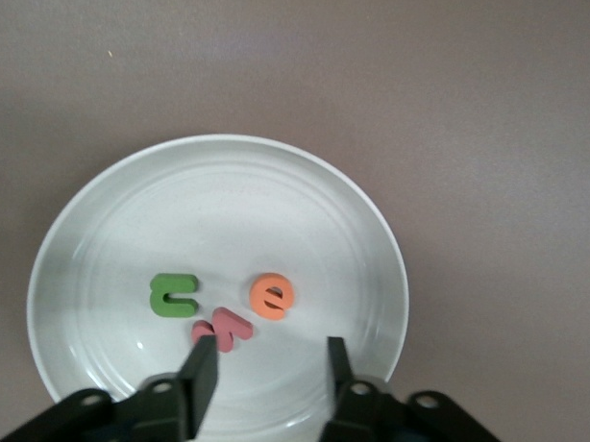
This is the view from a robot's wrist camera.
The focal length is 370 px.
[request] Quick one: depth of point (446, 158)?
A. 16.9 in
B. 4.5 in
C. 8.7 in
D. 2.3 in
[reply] C. 8.7 in
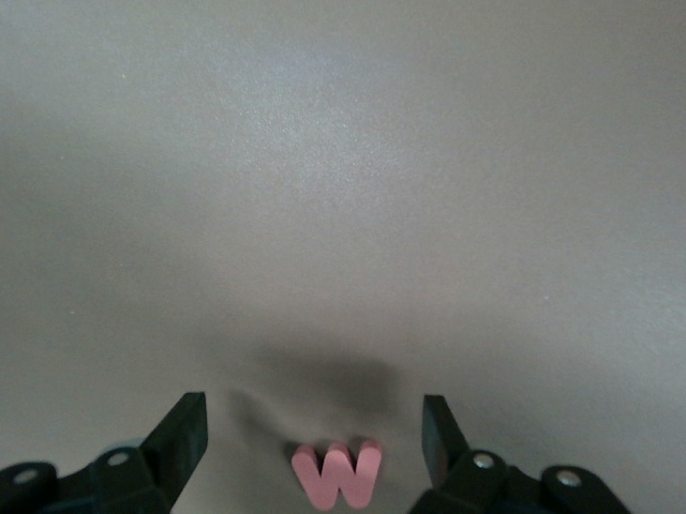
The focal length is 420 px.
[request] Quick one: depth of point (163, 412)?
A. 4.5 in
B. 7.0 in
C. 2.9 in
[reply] B. 7.0 in
